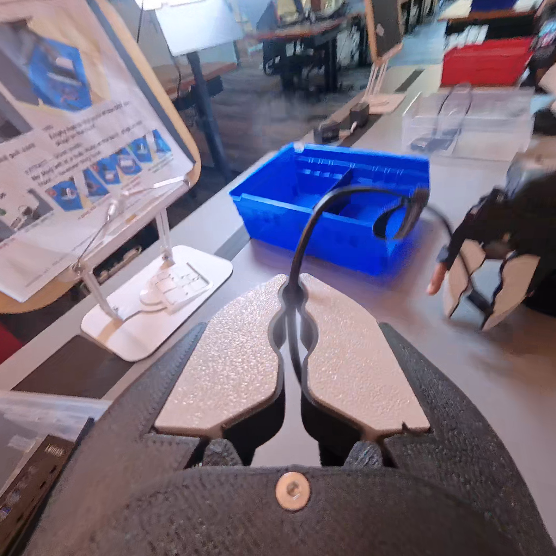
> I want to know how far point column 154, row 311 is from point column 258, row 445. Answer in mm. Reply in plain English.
The segment joining point column 154, row 311 and point column 258, row 445 has a length of 439mm.
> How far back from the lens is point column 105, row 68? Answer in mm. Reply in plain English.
Point column 105, row 68 appears at a camera distance of 366mm.
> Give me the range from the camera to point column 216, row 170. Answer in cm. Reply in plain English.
Point column 216, row 170 has a depth from the camera of 265.5cm.
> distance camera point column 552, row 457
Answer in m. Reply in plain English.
In this image, the depth of point column 552, row 457 is roughly 0.242m.
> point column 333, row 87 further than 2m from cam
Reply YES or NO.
YES
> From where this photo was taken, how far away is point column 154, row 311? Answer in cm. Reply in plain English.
Point column 154, row 311 is at a depth of 46.7cm.
